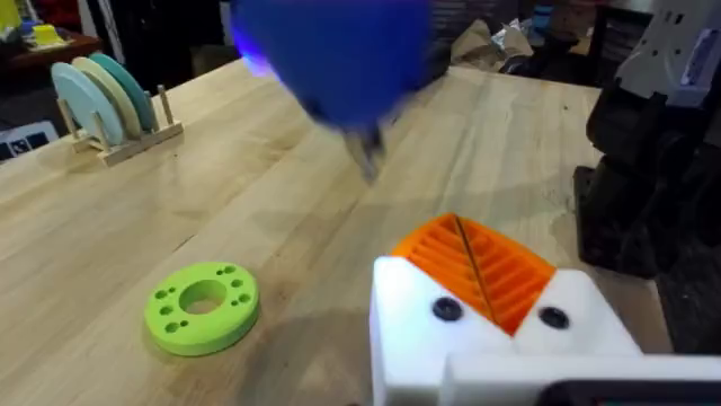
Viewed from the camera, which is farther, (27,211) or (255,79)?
(255,79)

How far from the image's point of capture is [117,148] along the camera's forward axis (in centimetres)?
54.8

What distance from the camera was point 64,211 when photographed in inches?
18.05

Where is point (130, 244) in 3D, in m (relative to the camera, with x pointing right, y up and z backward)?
(-0.232, -0.038, -0.419)

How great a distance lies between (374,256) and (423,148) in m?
0.253

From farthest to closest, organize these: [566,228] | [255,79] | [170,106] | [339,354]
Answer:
[255,79] → [170,106] → [566,228] → [339,354]

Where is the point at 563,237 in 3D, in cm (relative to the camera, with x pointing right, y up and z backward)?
(22.7, -3.3, -45.2)

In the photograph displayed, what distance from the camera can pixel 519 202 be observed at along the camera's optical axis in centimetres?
50.3

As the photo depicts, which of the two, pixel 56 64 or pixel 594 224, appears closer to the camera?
pixel 594 224

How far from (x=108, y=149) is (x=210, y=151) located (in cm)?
12.6

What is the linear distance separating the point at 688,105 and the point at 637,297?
6.87 inches

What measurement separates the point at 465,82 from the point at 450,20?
118.2 centimetres

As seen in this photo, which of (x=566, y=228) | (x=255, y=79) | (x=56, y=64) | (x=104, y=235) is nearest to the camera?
(x=104, y=235)

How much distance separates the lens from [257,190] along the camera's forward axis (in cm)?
50.7

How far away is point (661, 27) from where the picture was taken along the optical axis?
336 millimetres

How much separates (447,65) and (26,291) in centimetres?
81.5

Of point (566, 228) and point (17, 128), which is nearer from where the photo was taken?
point (566, 228)

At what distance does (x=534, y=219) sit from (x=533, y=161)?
144 millimetres

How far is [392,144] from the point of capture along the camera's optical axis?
0.615 metres

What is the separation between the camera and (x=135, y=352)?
0.319 m

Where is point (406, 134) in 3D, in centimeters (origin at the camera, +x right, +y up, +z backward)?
(7.7, 11.4, -64.5)

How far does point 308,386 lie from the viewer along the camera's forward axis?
0.301m

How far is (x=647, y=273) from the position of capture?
40.1 cm
